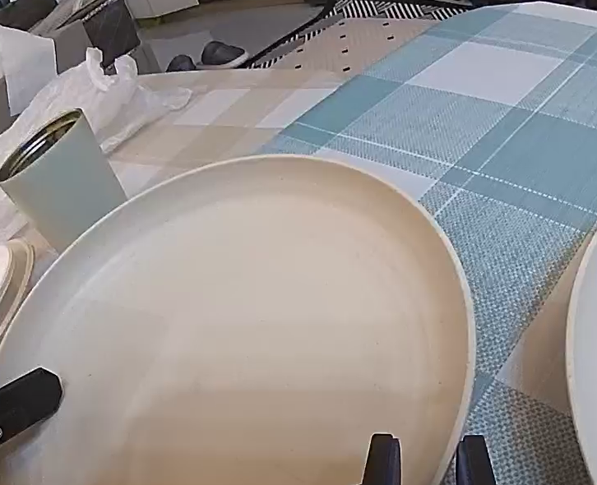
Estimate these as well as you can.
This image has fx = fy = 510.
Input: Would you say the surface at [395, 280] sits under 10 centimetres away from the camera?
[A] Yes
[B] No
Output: B
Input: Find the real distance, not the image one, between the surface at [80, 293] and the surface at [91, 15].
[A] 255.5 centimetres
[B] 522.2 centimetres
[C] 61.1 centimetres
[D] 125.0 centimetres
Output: D
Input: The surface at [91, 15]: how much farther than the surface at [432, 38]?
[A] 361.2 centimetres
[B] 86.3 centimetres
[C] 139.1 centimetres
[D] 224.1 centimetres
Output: B
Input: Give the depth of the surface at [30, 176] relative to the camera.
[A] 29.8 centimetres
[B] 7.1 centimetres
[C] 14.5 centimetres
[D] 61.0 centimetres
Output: A
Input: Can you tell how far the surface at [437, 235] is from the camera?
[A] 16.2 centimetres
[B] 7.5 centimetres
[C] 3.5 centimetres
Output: A
